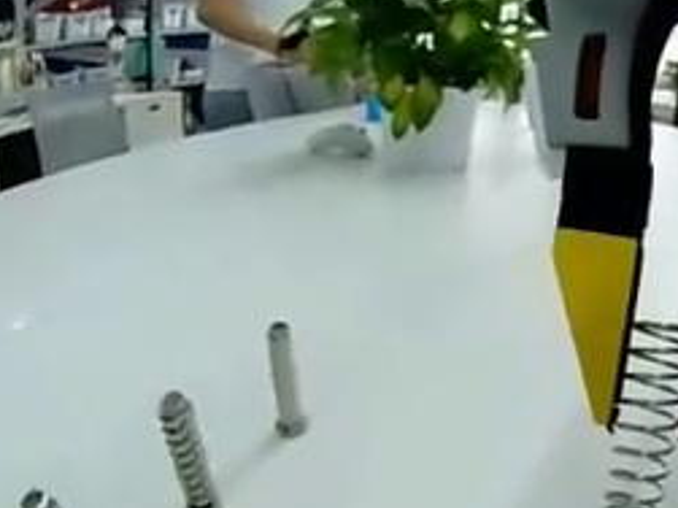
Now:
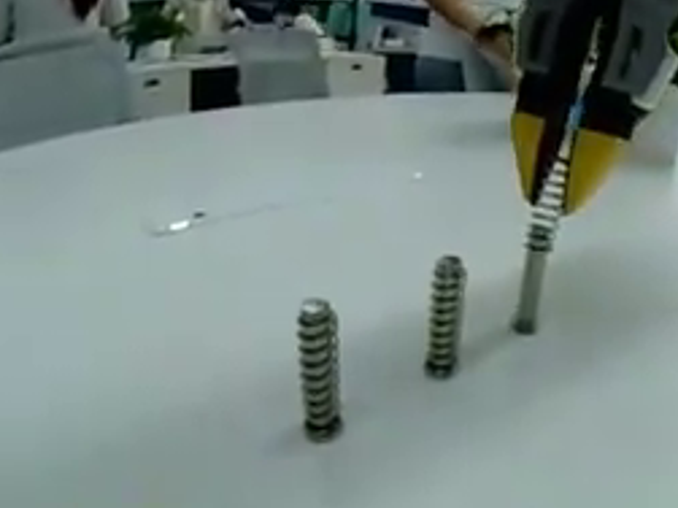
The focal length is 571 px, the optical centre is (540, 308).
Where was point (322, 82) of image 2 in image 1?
[121, 131]
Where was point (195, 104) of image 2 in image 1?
[2, 179]
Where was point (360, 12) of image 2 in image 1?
[155, 48]
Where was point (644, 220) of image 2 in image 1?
[429, 247]
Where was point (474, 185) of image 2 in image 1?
[246, 241]
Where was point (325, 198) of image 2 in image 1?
[93, 291]
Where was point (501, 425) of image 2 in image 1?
out of view
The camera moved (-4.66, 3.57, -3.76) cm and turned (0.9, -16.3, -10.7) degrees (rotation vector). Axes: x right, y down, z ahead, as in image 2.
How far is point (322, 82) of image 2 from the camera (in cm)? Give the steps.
In image 1: (121, 131)
Lens distortion: too large to triangulate
Estimated depth ≈ 234.6 cm
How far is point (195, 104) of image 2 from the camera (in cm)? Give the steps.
In image 1: (2, 179)
Lens distortion: too large to triangulate
Estimated depth ≈ 240.1 cm
